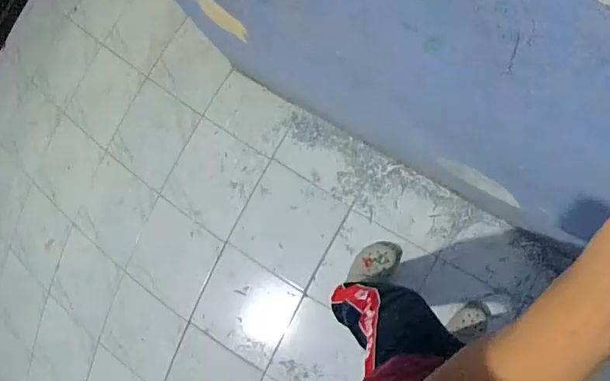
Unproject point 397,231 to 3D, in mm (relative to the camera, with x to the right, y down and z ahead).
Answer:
(284, 124, 1454)

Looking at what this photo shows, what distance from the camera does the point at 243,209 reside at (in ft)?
5.144

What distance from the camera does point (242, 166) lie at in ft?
5.230

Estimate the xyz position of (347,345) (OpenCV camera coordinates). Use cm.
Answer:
(10.8, 46.7, 141.2)

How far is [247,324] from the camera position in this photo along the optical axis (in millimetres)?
1499

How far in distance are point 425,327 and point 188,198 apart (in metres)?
1.076

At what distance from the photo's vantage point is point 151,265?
162.9 cm

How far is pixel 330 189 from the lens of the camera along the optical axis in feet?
4.939

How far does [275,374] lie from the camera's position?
1.452m

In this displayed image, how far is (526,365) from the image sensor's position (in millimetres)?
263

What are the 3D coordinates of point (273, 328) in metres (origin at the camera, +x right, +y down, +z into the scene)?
(-0.120, 0.427, 1.481)

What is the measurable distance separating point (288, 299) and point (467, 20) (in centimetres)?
121.9

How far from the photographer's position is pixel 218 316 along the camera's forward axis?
153.5 cm

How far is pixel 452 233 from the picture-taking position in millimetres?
1422
